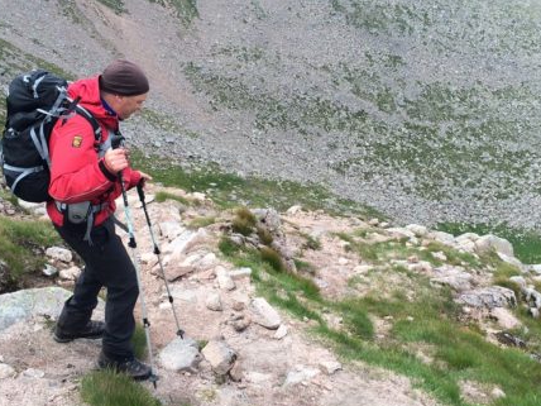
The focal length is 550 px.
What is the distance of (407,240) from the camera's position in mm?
21782

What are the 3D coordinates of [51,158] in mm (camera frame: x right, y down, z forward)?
(-2514, -507, 6308)

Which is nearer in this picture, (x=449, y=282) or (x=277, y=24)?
(x=449, y=282)

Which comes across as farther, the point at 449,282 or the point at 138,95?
the point at 449,282

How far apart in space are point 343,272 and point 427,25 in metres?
64.1

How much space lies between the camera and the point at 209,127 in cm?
4804

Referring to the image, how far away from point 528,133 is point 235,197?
125 feet

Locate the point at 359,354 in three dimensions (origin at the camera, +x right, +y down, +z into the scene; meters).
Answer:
(1.73, 2.95, 10.76)

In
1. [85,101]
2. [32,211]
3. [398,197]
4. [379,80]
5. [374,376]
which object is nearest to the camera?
[85,101]

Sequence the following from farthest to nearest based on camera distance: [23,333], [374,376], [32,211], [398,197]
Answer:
[398,197] > [32,211] > [374,376] > [23,333]

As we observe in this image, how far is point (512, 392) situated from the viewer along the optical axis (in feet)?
35.4

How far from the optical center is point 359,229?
895 inches

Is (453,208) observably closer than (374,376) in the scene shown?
No

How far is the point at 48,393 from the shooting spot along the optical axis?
6.77 metres

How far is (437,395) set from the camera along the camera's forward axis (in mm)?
9772

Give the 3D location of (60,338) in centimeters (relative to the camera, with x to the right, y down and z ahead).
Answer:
(-320, 206, 835)

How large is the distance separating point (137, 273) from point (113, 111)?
2.27m

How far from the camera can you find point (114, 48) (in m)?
53.7

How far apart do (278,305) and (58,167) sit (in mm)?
6929

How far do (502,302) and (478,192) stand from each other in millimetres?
32207

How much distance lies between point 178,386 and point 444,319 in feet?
29.9

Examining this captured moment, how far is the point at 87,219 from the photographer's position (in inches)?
262

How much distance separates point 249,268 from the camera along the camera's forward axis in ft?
43.4
